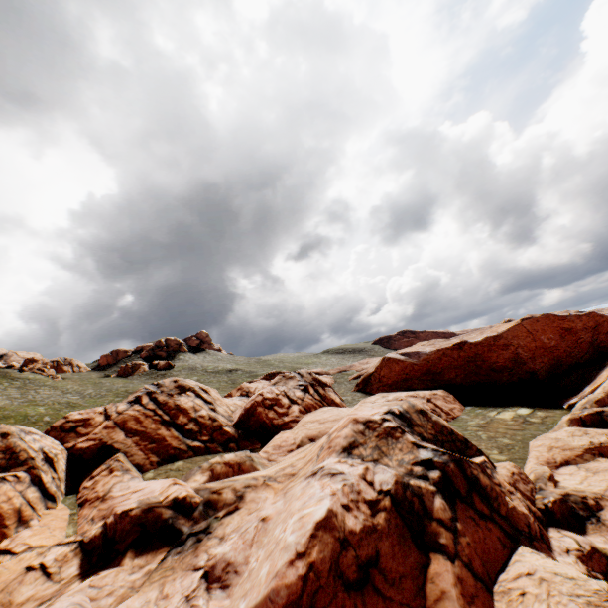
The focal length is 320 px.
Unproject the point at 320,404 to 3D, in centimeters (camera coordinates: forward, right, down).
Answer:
(3743, 198, 1204)

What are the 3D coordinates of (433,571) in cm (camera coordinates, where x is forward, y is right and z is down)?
(1021, 418, 869)

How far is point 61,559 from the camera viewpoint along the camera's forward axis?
15.6 m

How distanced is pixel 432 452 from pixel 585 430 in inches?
648

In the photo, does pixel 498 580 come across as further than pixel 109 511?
No

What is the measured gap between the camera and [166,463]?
2741cm

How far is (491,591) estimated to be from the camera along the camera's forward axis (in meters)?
10.2

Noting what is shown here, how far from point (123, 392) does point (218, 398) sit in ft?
95.1

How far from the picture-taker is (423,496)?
1223 centimetres

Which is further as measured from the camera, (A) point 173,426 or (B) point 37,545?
(A) point 173,426

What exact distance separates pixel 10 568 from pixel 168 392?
20470 millimetres

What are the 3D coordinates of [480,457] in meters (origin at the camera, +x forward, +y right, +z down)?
(16.59, 9.22, 8.12)

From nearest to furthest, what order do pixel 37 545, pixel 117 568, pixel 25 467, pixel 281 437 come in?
pixel 117 568 → pixel 37 545 → pixel 25 467 → pixel 281 437

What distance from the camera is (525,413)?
3363 cm

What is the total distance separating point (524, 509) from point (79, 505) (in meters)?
26.9

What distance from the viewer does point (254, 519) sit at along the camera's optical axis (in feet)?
47.5

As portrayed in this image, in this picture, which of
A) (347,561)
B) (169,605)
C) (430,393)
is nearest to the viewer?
(347,561)

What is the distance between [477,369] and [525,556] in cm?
3834

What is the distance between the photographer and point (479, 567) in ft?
34.8

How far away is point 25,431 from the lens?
23807 millimetres

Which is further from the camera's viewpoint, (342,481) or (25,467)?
(25,467)

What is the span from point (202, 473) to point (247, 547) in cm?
909

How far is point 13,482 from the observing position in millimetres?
19877
